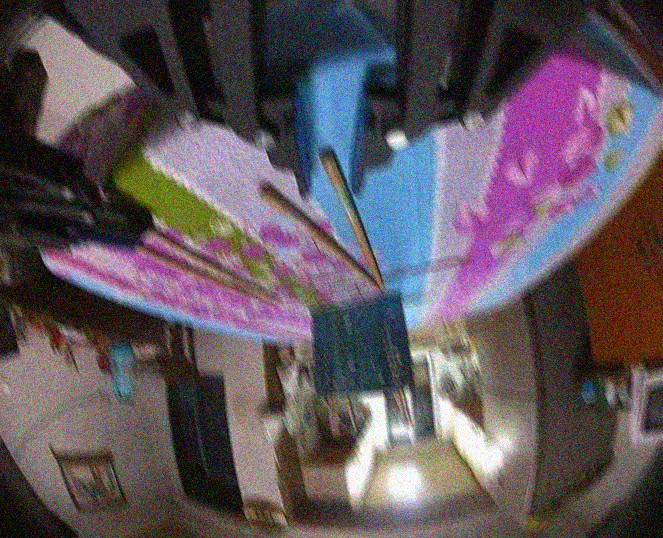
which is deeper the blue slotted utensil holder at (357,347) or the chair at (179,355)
When the blue slotted utensil holder at (357,347) and the chair at (179,355) are compared by camera distance, the farther is the chair.
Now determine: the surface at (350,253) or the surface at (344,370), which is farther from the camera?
When the surface at (350,253) and the surface at (344,370) are compared by camera distance, the farther is the surface at (344,370).
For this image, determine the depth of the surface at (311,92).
From the viewpoint of this photo, the surface at (311,92) is 8.5 centimeters away.
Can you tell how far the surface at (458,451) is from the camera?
From where the picture was taken, the surface at (458,451) is about 216.1 centimeters away.
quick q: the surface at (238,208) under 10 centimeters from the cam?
No
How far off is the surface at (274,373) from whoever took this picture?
From the lens, the surface at (274,373) is about 155.0 centimeters away.
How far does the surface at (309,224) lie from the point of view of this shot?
The distance between the lens and the surface at (309,224) is 17.0 centimeters.
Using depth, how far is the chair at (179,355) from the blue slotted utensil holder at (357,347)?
A straight line from the chair at (179,355) to the blue slotted utensil holder at (357,347) would be 197.1 centimeters long.
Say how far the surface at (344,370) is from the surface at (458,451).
Between the surface at (344,370) and the surface at (458,451), the distance is 327.9 centimeters.
